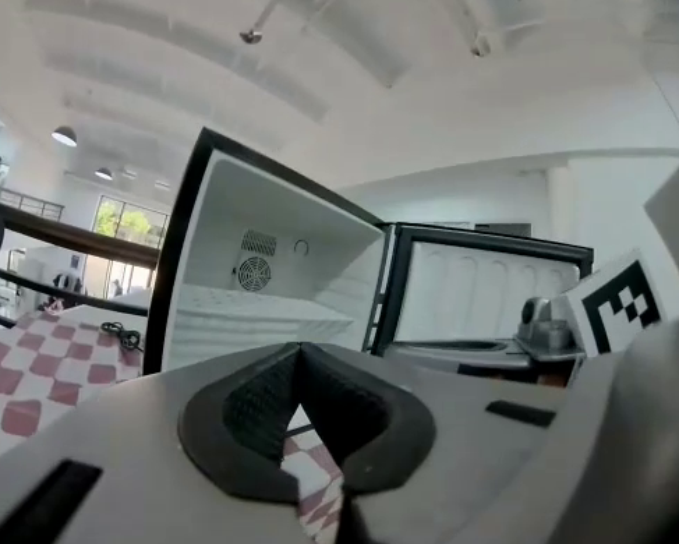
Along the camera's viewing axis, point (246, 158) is 22 cm out.
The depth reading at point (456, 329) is 39 cm.
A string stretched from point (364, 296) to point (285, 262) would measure 21 cm.
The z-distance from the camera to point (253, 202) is 33 cm.
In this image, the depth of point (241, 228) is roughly 43 cm.
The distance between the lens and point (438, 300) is 41 cm.
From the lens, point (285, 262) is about 52 cm away.
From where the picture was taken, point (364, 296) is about 47 cm away.
